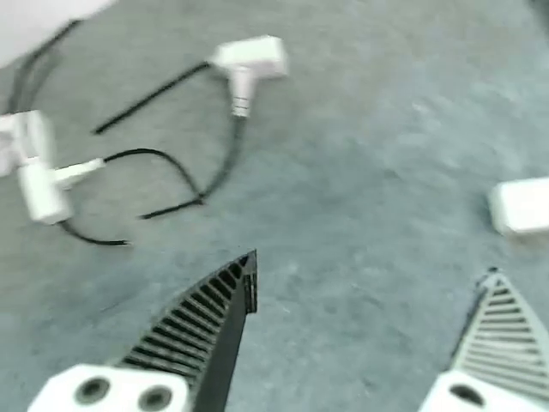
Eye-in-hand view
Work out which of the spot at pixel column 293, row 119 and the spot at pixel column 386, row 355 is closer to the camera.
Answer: The spot at pixel column 386, row 355.
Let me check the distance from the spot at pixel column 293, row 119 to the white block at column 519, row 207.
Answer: Around 16.7 cm.
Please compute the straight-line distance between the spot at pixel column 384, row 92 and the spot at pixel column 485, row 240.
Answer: Around 12.9 cm.
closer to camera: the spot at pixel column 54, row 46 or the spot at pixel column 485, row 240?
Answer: The spot at pixel column 485, row 240.
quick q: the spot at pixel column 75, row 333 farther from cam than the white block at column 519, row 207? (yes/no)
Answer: Yes.
